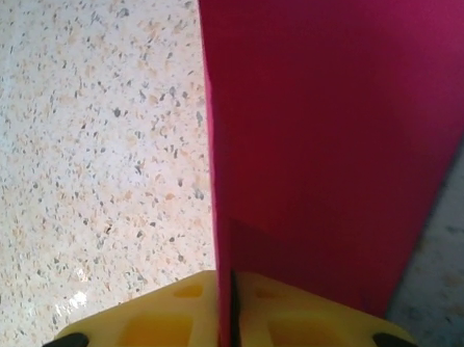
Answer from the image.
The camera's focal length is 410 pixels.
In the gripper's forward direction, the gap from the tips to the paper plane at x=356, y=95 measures 0.6 in.
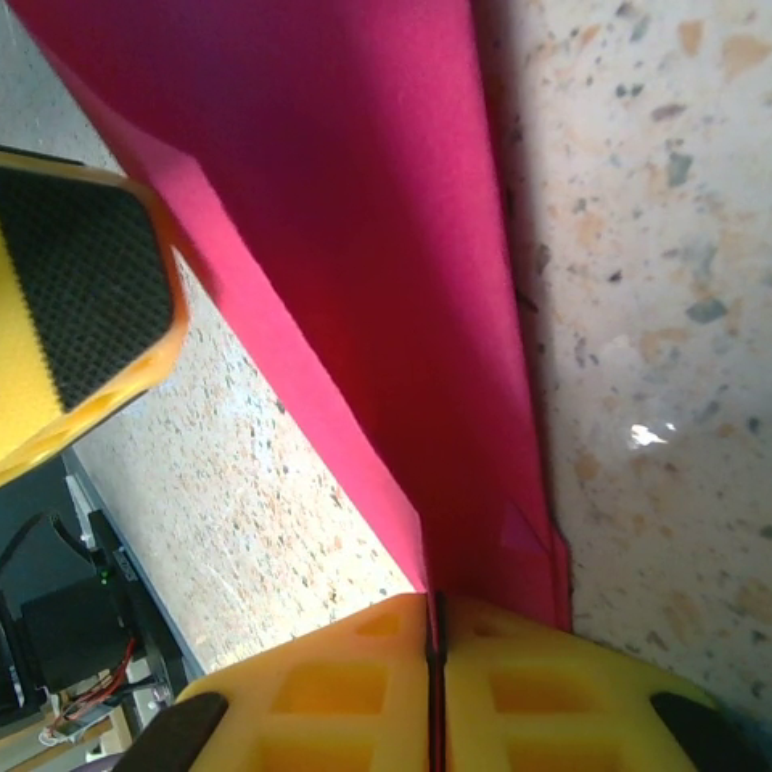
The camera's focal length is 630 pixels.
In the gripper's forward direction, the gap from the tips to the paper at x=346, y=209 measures 0.3 in.
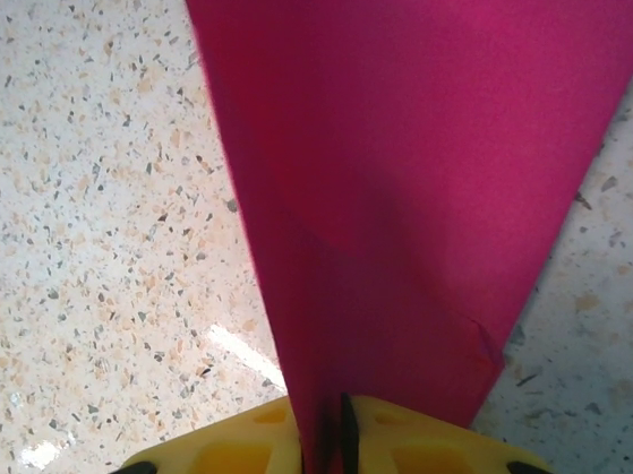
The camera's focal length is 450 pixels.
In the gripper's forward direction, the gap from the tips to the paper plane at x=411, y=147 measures 1.0 in.
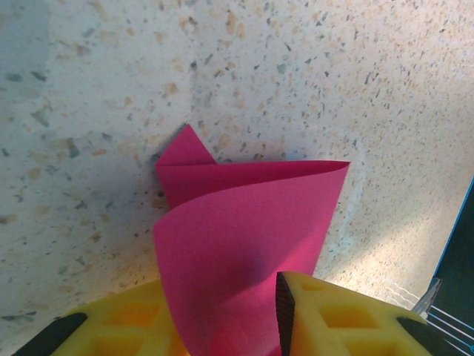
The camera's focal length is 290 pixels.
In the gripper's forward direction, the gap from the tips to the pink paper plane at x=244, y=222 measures 0.2 in.
